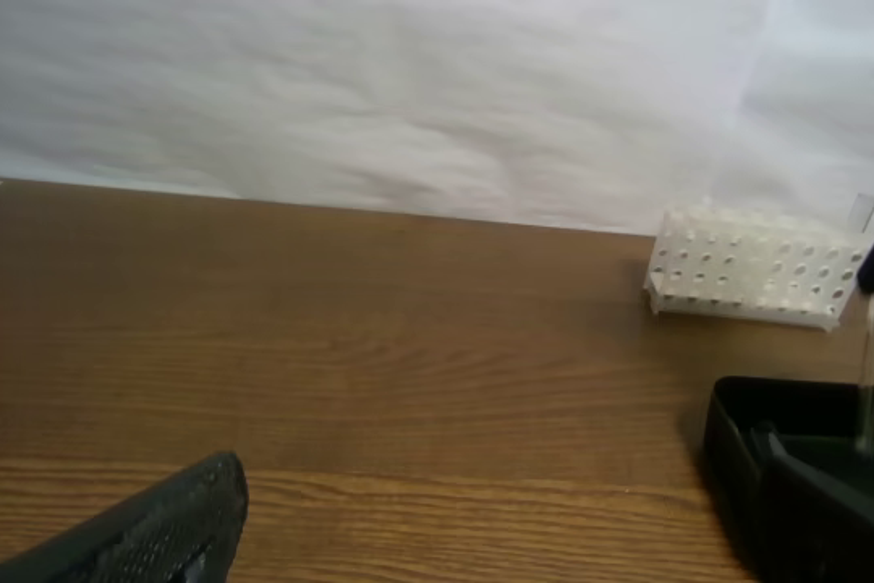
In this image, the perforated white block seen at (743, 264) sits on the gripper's right.
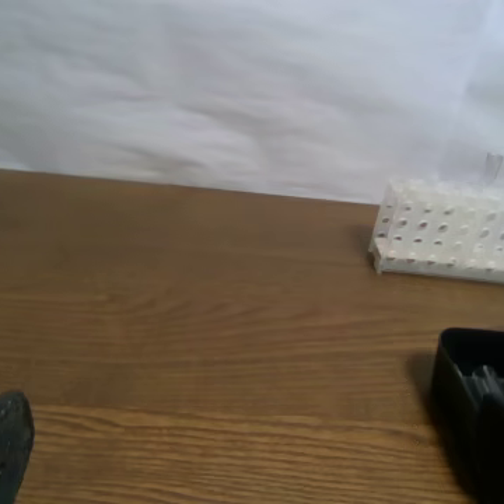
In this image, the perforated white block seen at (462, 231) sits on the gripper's right.
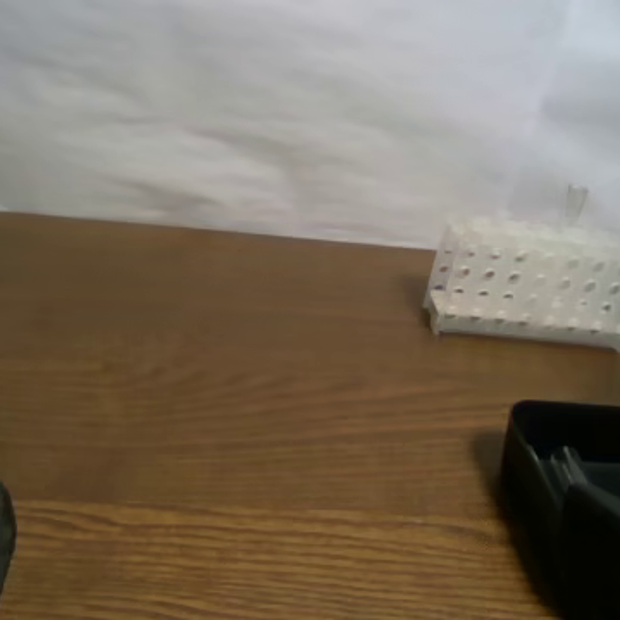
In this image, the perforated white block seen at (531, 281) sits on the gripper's right.
